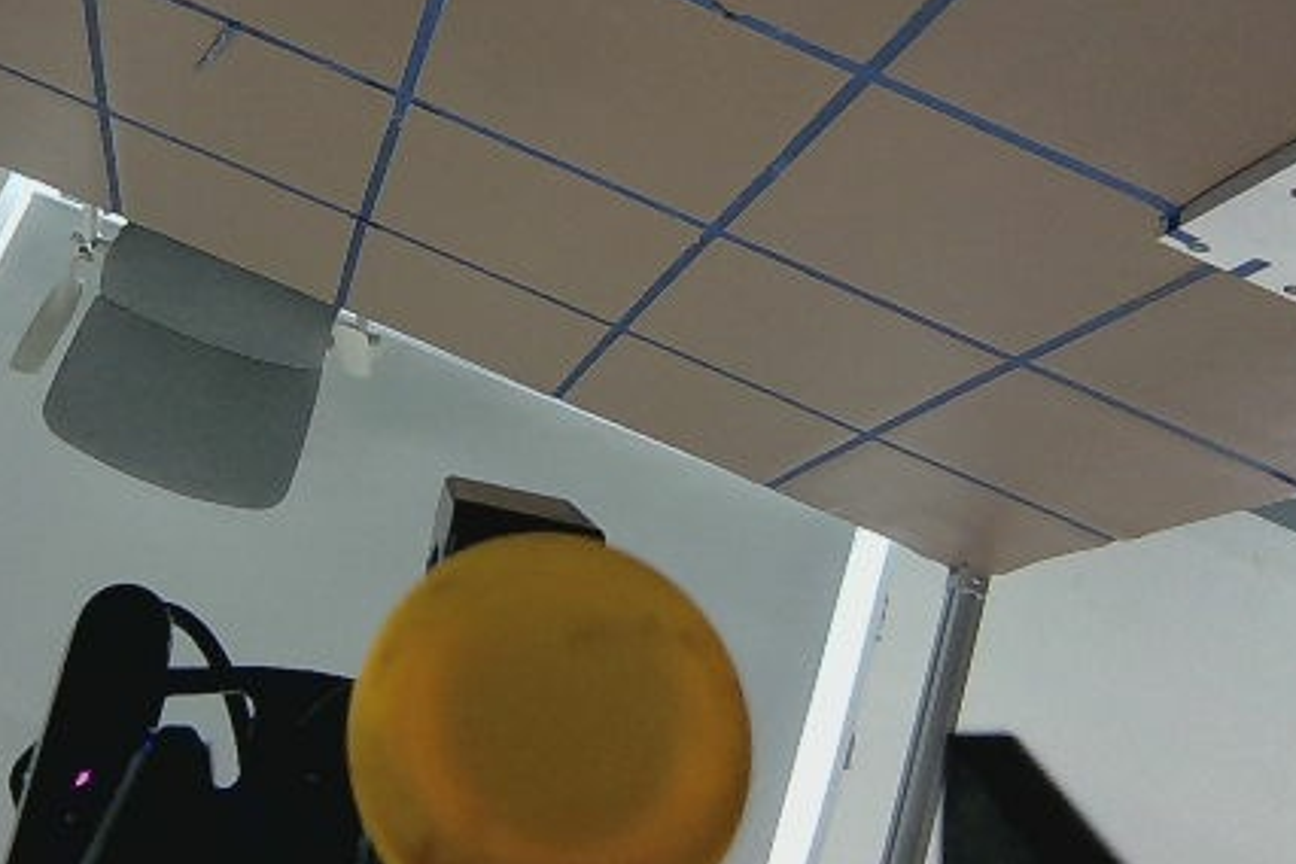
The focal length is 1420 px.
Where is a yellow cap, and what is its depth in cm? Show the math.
Location: (552, 722)
Opposite edges: (380, 633), (719, 859)
Size in the image = √((719 − 380)² + (859 − 633)²) = 407 px
Actual size ≈ 4.6 cm
Depth = focal length × actual size ÷ size in the image = 1420 × 4.6 ÷ 407 = 16.0 cm
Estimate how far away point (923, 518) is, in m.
1.398
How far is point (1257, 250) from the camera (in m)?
0.784
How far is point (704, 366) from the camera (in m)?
1.245
